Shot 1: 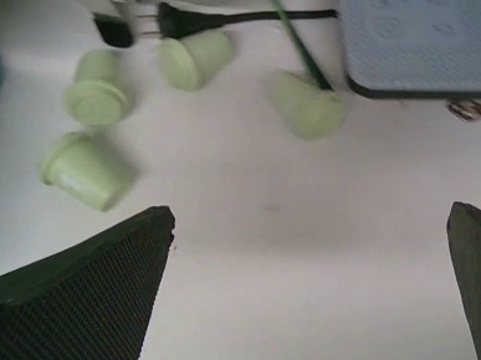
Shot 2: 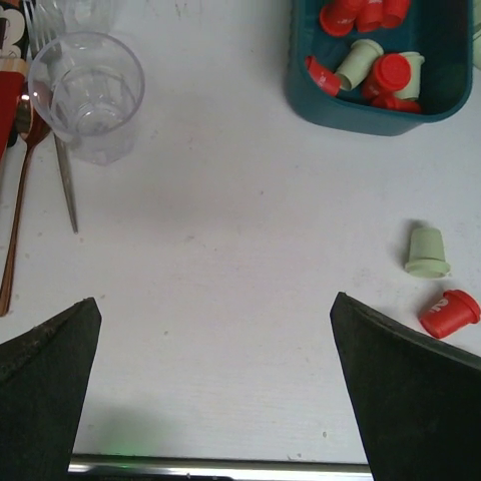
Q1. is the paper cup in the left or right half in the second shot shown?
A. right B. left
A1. A

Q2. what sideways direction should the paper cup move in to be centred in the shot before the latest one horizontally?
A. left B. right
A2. B

